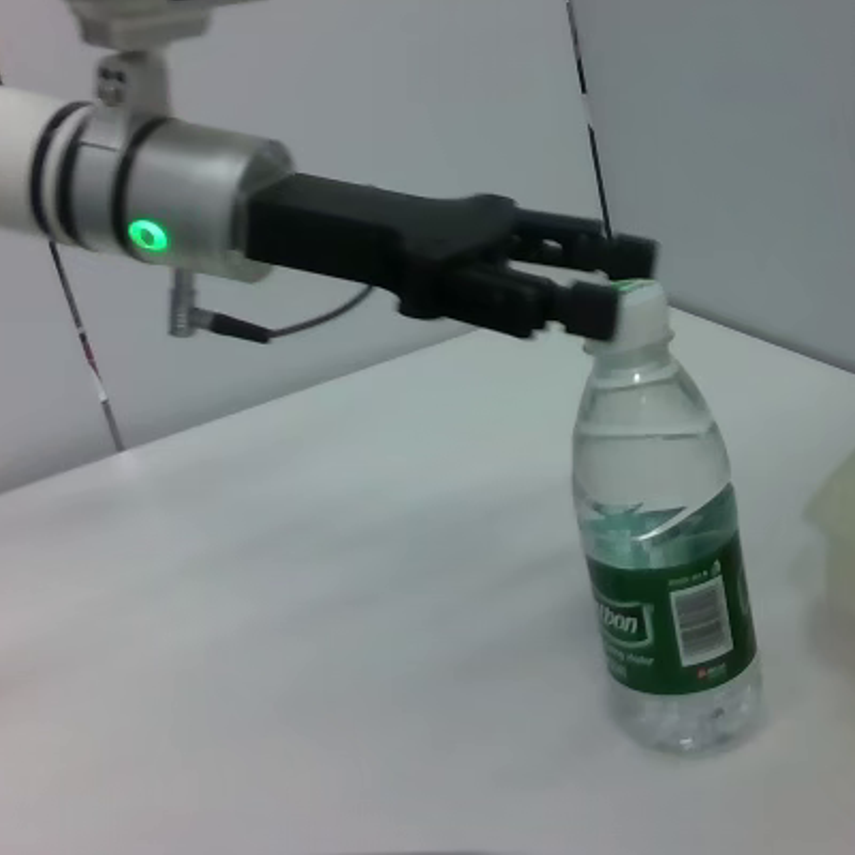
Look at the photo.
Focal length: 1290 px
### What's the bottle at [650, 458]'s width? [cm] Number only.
5.6

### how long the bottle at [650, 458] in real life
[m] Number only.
0.182

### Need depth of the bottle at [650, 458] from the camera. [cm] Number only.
45.9

